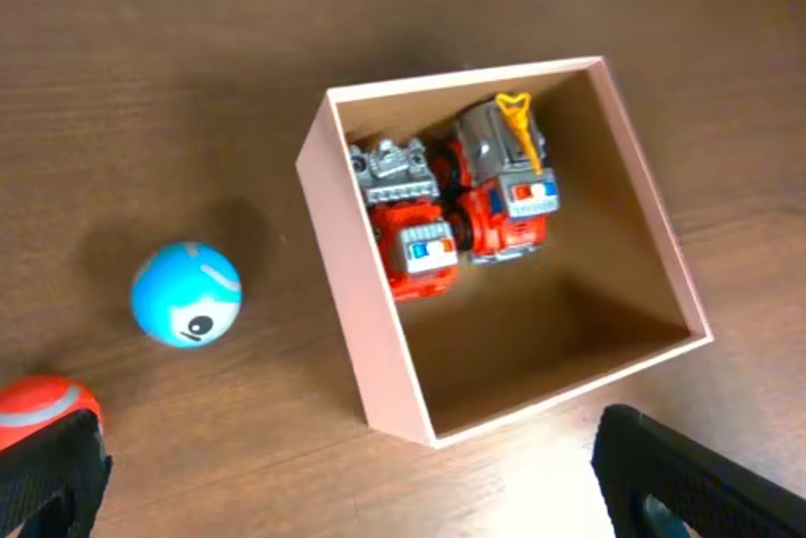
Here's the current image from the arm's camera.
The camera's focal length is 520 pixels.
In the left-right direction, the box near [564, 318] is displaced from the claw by sixteen centimetres right.
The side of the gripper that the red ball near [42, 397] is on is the left.
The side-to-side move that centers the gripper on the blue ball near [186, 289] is nine centimetres left.
